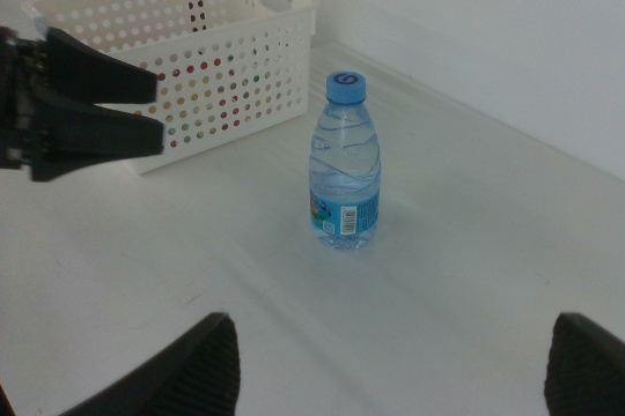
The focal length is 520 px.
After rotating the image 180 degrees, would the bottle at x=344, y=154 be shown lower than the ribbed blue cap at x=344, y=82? no
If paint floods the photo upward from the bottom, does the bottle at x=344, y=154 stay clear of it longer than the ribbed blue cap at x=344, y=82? no
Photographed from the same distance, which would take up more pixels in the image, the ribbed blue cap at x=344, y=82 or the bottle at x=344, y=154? the bottle
